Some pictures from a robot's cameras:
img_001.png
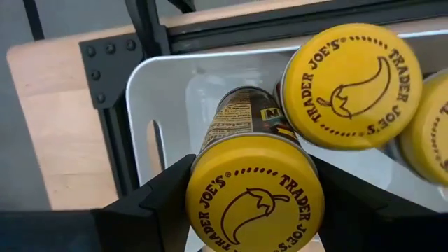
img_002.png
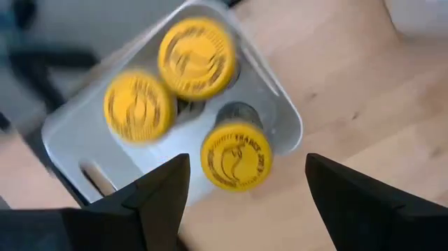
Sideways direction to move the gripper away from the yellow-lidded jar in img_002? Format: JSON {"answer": "right"}
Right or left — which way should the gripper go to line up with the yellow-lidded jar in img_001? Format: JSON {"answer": "right"}
